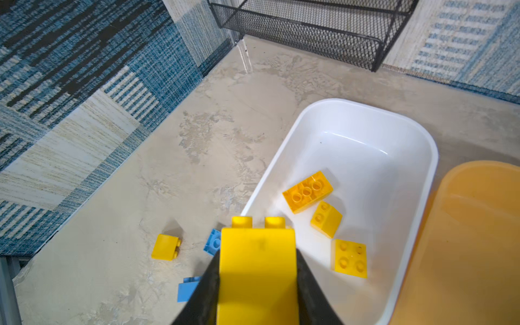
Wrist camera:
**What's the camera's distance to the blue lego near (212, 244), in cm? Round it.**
27 cm

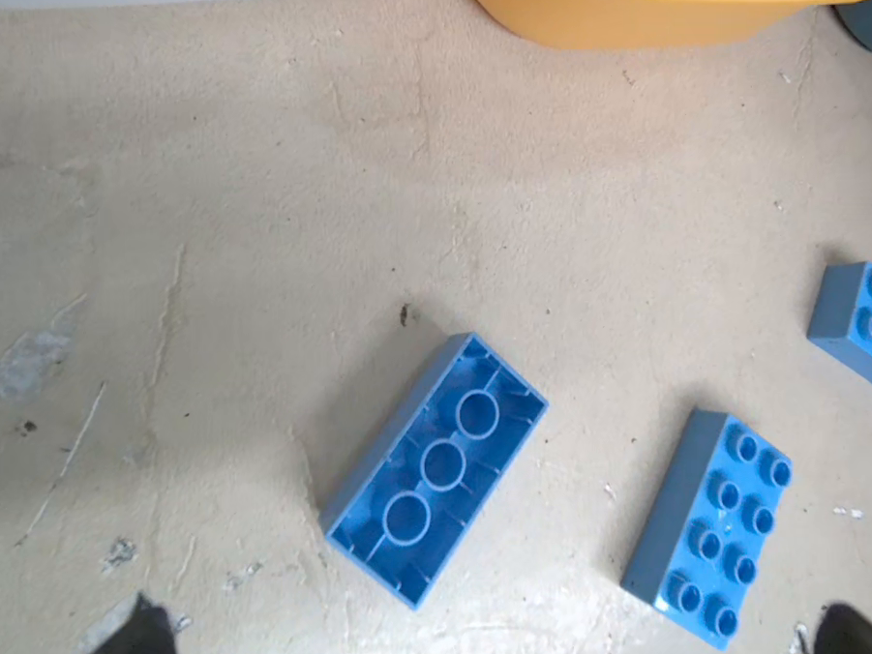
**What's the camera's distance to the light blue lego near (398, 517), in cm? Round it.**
18 cm

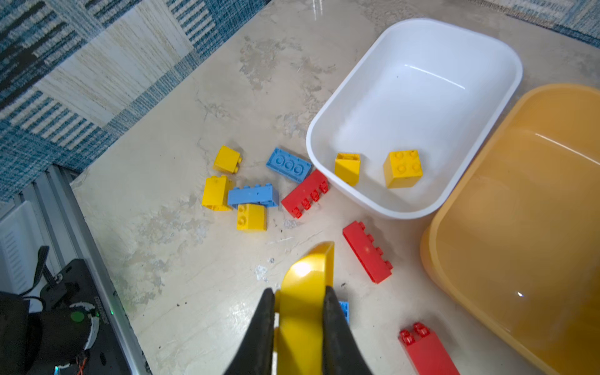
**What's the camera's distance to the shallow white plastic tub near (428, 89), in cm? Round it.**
32 cm

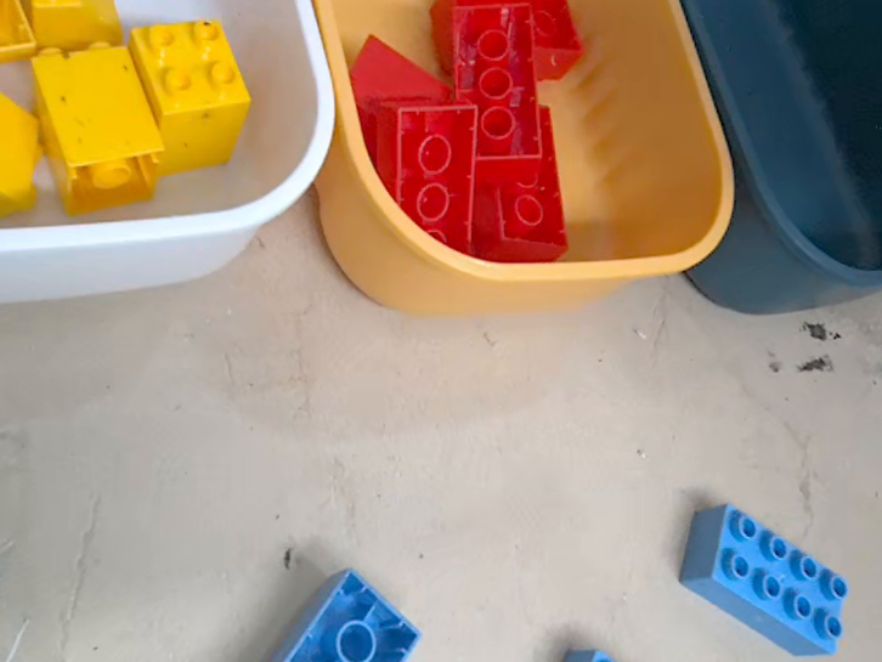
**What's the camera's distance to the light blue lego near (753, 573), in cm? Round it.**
32 cm

